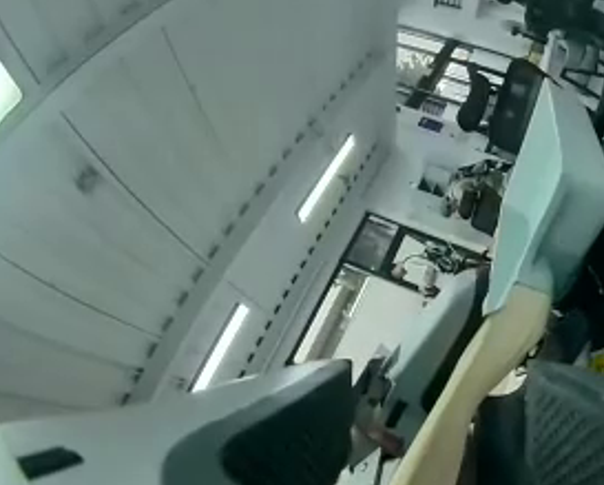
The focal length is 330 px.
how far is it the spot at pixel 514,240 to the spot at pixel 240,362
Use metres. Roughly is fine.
About 4.29 m apart.
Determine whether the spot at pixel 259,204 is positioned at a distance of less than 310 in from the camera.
yes
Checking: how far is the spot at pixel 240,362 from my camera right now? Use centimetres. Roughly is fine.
Its depth is about 420 cm.
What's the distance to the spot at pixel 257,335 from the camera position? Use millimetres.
It's about 4342 mm away.
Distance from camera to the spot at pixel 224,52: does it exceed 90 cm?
yes
